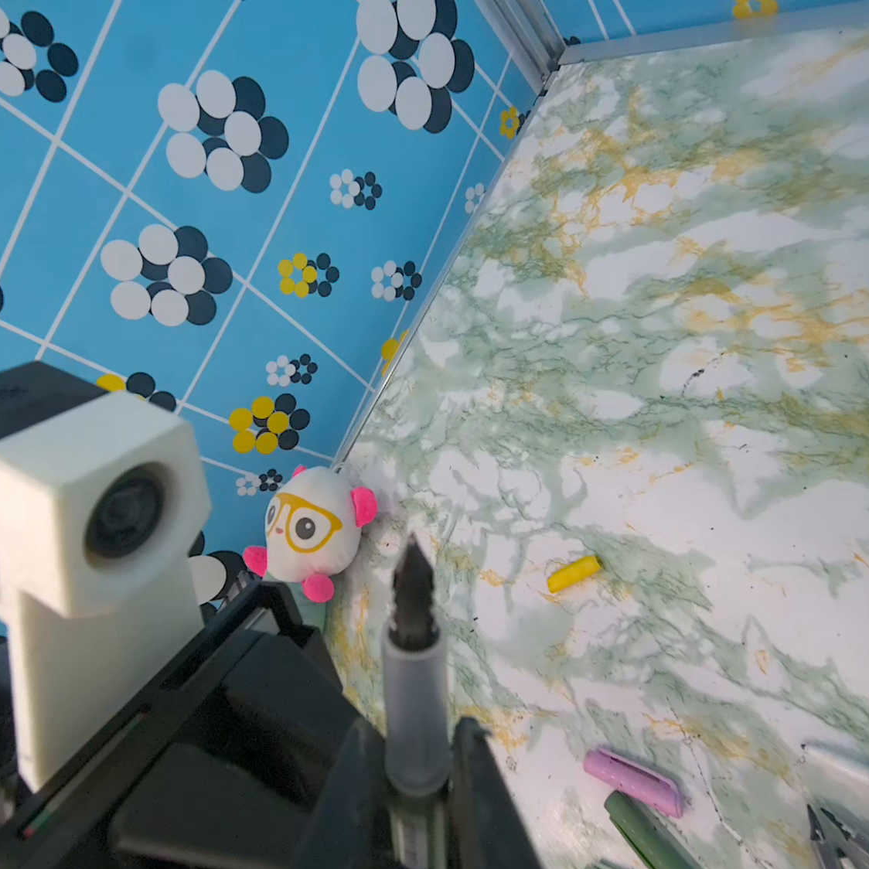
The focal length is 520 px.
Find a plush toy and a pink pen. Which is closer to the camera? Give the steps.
Plush toy: pixel (319, 510), depth ≈ 50.7 cm
Pink pen: pixel (628, 778), depth ≈ 30.7 cm
Comparison: 30.7 < 50.7
Closer: pink pen
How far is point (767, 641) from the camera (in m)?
0.290
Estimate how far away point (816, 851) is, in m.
0.251
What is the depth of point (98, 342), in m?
0.498
